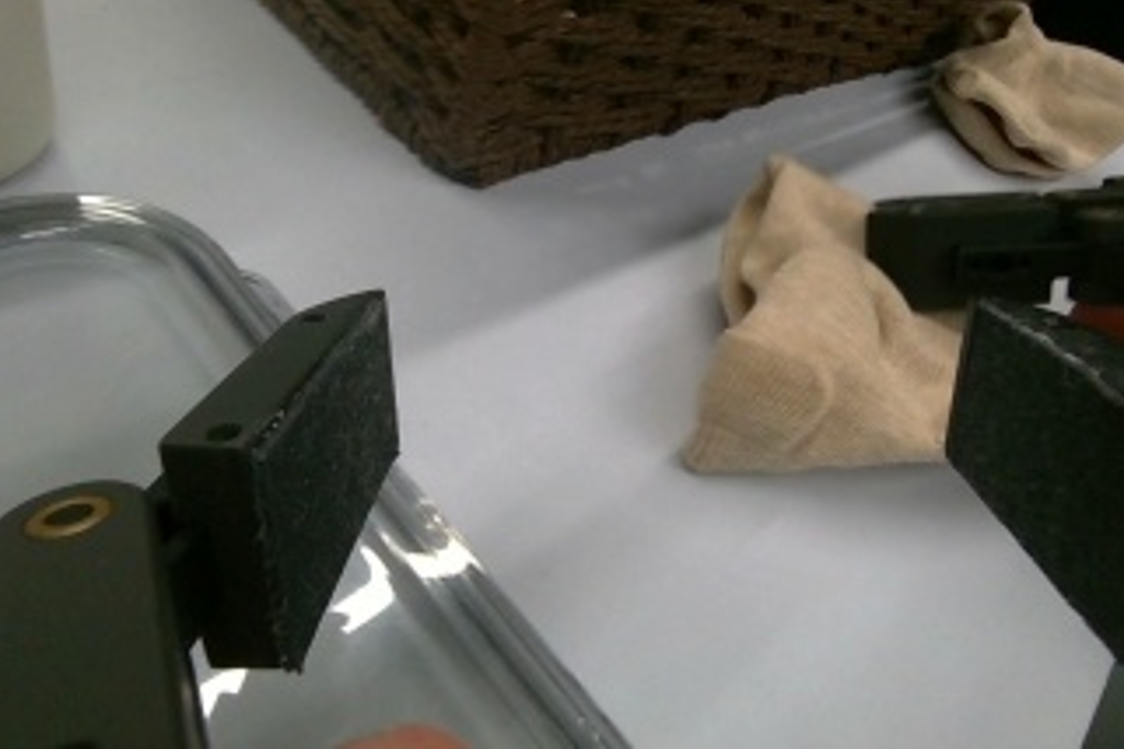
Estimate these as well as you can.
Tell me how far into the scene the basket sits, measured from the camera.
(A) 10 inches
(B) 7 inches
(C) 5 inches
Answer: (B) 7 inches
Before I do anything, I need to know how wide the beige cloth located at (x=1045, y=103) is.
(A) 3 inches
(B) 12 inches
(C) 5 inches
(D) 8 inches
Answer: (A) 3 inches
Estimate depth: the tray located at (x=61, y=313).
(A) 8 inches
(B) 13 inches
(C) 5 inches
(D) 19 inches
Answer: (C) 5 inches
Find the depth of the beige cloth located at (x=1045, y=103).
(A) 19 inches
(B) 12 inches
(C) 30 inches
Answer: (B) 12 inches
